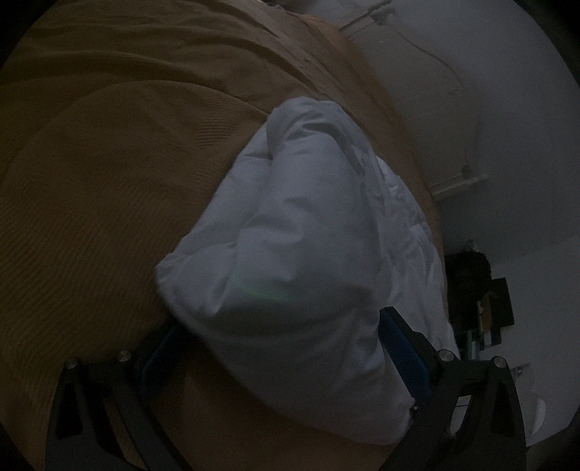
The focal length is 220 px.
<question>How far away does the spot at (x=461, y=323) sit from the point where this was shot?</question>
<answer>~117 centimetres</answer>
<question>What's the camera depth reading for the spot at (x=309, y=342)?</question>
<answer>~9 centimetres</answer>
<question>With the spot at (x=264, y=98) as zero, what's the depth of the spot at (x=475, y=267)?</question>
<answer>~100 centimetres</answer>
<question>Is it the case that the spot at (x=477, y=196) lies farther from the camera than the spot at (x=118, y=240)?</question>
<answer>yep</answer>
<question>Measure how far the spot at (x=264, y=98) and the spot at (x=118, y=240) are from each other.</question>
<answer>~18 centimetres</answer>
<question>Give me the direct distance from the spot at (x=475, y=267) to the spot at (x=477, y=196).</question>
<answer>~55 centimetres</answer>
